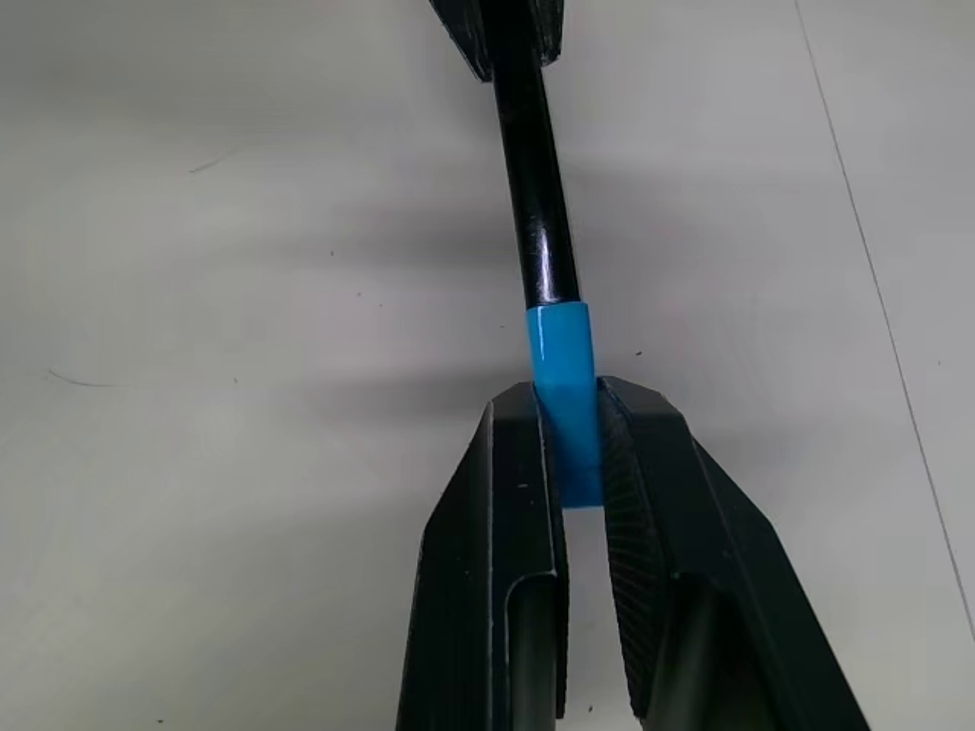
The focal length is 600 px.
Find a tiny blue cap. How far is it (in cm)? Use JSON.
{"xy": [558, 358], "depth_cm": 9.4}
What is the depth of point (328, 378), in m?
0.164
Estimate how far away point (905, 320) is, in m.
0.233
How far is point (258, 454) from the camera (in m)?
0.154
